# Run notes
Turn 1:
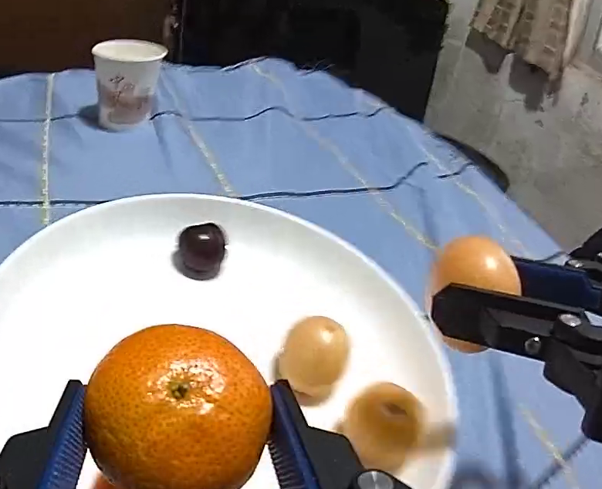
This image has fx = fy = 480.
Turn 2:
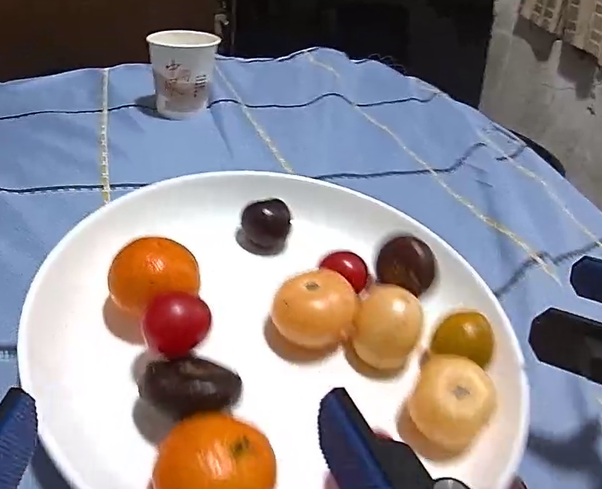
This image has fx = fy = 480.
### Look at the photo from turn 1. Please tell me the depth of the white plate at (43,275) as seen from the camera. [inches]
9.2

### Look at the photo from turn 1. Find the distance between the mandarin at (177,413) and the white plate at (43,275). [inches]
7.3

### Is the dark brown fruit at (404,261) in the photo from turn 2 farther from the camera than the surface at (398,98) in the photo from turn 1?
No

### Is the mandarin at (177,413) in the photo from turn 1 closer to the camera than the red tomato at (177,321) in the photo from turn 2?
Yes

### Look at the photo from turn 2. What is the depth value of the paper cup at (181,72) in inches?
17.1

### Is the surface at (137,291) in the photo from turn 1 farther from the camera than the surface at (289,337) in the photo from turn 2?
Yes

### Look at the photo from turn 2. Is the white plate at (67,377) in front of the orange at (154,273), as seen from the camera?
Yes

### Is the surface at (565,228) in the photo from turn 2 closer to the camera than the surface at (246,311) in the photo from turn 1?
No

